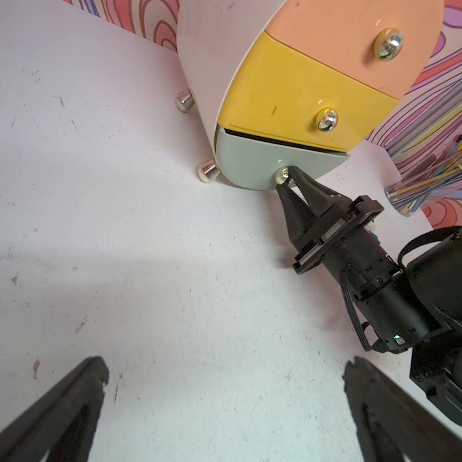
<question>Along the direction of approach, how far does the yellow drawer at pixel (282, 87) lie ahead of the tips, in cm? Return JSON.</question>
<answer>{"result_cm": 18.8}</answer>
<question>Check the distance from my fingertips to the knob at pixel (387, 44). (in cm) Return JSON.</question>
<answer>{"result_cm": 26.0}</answer>
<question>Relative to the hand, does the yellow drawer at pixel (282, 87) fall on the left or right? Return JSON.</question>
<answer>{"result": "right"}</answer>
